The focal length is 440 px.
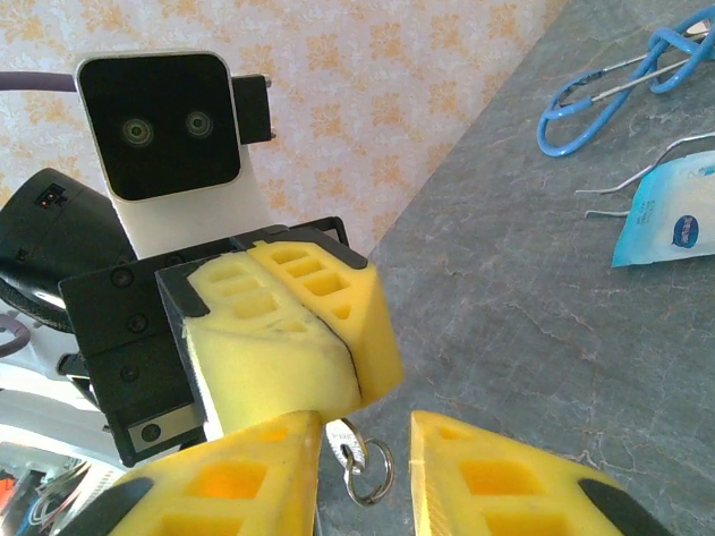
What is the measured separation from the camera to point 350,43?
63.1 cm

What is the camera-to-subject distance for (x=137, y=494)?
0.200ft

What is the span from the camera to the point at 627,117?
39.8 centimetres

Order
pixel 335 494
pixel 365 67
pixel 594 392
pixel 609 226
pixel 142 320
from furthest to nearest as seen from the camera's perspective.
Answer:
pixel 365 67, pixel 335 494, pixel 609 226, pixel 594 392, pixel 142 320

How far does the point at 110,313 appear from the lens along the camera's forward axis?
0.443ft

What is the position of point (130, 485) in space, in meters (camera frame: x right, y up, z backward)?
(-0.032, -0.031, -0.063)

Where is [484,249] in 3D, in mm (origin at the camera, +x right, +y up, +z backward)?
(133, 19, -464)

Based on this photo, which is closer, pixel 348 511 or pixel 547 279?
pixel 547 279

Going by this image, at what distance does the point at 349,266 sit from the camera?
12.1cm

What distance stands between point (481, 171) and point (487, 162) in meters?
0.014

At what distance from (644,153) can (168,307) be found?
39.2cm

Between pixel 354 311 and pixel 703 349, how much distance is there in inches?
10.13

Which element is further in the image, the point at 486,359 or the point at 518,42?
the point at 518,42

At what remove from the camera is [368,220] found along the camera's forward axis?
73.8cm

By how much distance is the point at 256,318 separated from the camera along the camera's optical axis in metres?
0.098

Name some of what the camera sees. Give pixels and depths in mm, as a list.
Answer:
- key (348, 432): 105 mm

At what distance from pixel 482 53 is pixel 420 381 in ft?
1.712

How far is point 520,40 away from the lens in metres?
0.681
